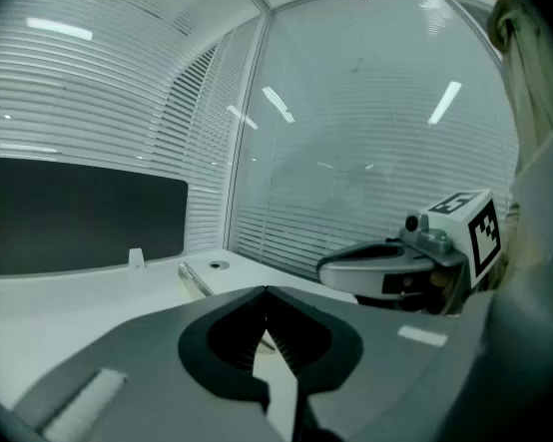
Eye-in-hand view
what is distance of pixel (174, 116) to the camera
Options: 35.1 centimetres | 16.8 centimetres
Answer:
35.1 centimetres
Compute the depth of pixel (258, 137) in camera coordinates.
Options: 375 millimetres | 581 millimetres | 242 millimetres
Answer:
581 millimetres
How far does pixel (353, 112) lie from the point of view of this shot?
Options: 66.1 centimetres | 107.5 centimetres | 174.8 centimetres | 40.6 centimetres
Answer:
40.6 centimetres
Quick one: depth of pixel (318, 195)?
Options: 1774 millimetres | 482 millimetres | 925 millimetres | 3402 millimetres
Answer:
482 millimetres
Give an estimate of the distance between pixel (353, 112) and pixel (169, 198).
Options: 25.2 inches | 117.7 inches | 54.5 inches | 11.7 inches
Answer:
25.2 inches
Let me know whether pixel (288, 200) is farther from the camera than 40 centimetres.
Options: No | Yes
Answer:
Yes
